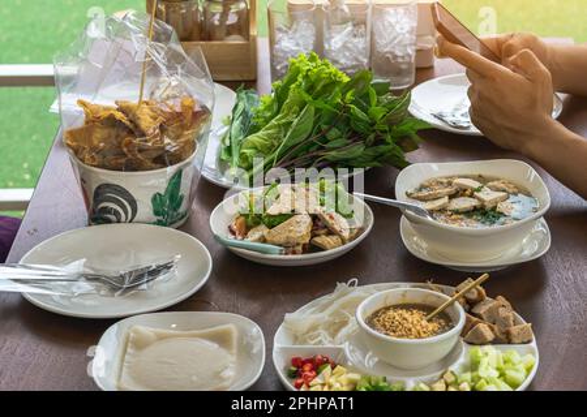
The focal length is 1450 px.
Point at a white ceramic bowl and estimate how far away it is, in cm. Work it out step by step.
Pixel: (301, 259)
Opposite edges: (211, 231), (361, 240)
Size in pixels = sqrt((361 - 211)**2 + (240 - 231)**2) = 150 px
True size ~ 18.3 cm
Depth = focal length * true size / size in pixels = 1450 * 18.3 / 150 = 176.9 cm
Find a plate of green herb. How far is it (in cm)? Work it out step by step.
Pixel: (312, 127)
Opposite edges: (210, 142), (427, 124)
Size in pixels = sqrt((427 - 210)**2 + (142 - 124)**2) = 218 px
True size ~ 28.5 cm
Depth = focal length * true size / size in pixels = 1450 * 28.5 / 218 = 189.6 cm
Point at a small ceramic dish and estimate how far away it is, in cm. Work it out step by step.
Pixel: (181, 323)
Opposite edges: (95, 348), (264, 340)
Size in pixels = sqrt((264 - 95)**2 + (348 - 340)**2) = 169 px
True size ~ 17.7 cm
Depth = focal length * true size / size in pixels = 1450 * 17.7 / 169 = 151.9 cm
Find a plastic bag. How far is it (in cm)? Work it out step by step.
Pixel: (128, 129)
Opposite edges: (120, 20), (151, 223)
Size in pixels = sqrt((151 - 120)**2 + (223 - 20)**2) = 205 px
True size ~ 25.2 cm
Depth = focal length * true size / size in pixels = 1450 * 25.2 / 205 = 178.2 cm
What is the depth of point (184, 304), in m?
1.640
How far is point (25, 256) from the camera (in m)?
1.702
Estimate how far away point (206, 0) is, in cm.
223.5
